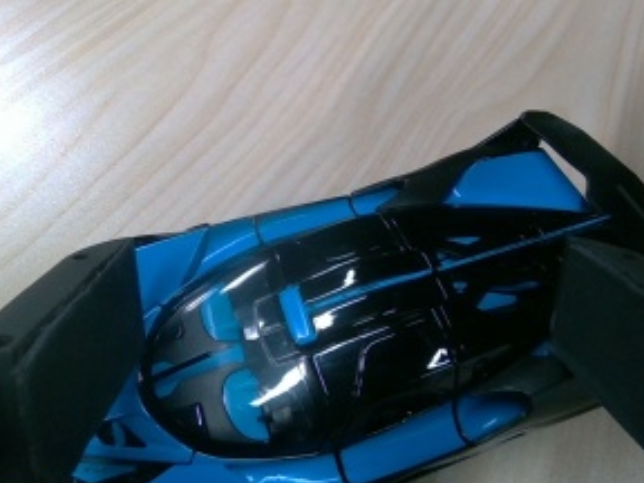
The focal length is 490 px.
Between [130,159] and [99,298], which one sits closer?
[99,298]

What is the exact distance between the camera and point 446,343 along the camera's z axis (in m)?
0.09

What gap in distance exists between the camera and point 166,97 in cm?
16.9

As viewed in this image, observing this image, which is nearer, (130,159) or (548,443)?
(548,443)

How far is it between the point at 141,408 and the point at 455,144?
131 millimetres

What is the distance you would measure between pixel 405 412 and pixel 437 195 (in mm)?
50

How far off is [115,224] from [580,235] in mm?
120

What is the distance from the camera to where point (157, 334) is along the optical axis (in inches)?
3.48

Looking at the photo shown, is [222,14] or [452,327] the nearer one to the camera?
[452,327]

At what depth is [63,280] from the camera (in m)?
0.07

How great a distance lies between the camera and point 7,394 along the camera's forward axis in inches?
2.21

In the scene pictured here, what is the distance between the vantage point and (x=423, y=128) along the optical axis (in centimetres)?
17.0

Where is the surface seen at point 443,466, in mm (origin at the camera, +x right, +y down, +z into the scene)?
(25, 46, 101)

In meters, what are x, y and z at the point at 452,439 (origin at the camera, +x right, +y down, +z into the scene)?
(0.025, 0.038, 0.094)

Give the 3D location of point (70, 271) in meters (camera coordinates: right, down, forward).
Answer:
(-0.040, 0.005, 0.075)

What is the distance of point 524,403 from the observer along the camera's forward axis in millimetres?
97

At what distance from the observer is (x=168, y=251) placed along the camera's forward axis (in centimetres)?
9.6

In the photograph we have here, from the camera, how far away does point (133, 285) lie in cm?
8.5

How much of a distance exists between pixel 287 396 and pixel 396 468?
0.95 inches

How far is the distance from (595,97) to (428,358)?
0.481ft

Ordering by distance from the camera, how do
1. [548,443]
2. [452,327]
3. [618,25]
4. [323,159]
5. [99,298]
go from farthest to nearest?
[618,25], [323,159], [548,443], [452,327], [99,298]

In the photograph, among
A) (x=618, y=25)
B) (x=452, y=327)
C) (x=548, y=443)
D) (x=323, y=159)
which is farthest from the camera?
(x=618, y=25)

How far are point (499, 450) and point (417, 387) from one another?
38 mm
